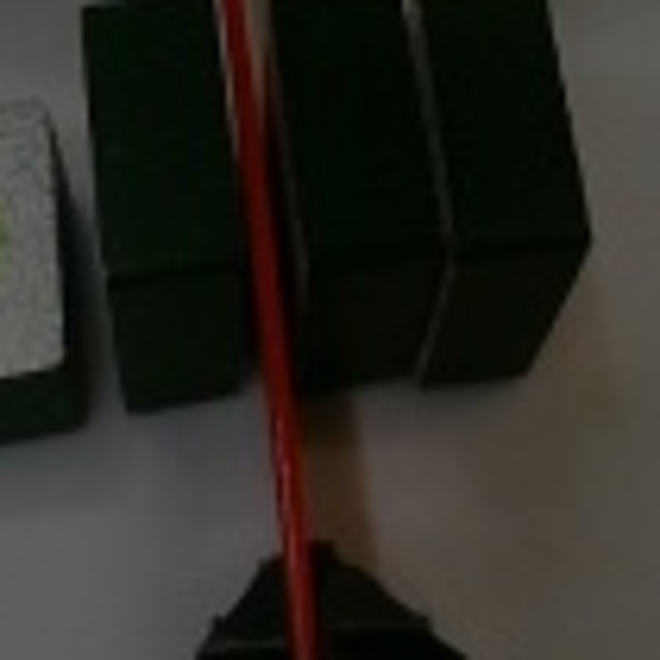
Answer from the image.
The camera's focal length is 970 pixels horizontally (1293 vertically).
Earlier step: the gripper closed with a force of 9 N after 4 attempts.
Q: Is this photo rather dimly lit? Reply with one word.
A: Yes
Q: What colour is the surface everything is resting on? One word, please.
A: Gray
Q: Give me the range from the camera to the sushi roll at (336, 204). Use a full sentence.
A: In camera coordinates, the sushi roll at (336, 204) has a depth of 125 millimetres.
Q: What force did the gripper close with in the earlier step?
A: The gripper closed with a force of 9 N.
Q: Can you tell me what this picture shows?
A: A long red stick runs from a black gripper-like part at the bottom past several dark green blocks, with a speckled white-topped piece at the left edge.
